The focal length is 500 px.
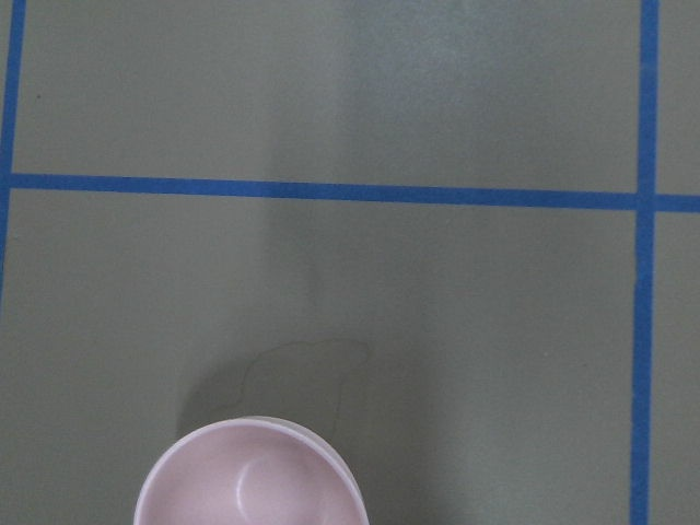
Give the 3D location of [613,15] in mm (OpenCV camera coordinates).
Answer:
(151, -140, 288)

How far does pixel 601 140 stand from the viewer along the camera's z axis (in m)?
0.287

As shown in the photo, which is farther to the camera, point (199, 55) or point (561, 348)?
point (199, 55)

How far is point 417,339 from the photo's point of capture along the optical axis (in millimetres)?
297

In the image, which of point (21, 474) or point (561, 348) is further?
point (21, 474)

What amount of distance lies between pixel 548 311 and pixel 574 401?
0.174ft

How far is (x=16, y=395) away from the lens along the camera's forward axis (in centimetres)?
32.6

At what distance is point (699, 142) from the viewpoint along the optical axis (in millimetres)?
281

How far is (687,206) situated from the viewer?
11.06 inches

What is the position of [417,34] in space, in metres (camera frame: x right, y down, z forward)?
(0.040, -0.135, 0.301)

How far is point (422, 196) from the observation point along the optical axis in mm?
298

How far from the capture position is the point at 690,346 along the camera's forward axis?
10.97 inches

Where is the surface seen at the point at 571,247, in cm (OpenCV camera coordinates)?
(12.6, -0.7, 28.8)

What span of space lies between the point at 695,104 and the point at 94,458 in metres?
0.416

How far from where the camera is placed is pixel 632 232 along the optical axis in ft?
0.932

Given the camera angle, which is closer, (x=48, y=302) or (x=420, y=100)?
(x=420, y=100)

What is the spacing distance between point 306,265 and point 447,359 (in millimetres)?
100

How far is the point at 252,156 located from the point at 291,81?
52mm

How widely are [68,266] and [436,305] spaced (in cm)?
23.5

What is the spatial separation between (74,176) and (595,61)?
325 millimetres

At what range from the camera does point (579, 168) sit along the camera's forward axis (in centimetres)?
28.8
